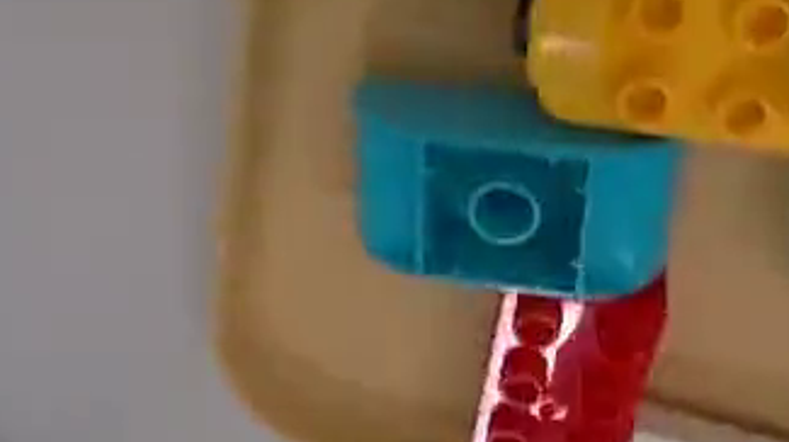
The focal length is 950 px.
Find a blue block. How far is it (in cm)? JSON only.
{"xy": [491, 193], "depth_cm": 17.8}
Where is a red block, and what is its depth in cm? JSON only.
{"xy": [566, 380], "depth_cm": 19.8}
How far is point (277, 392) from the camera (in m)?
0.238
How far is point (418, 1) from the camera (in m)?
0.184
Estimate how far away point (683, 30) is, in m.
0.152
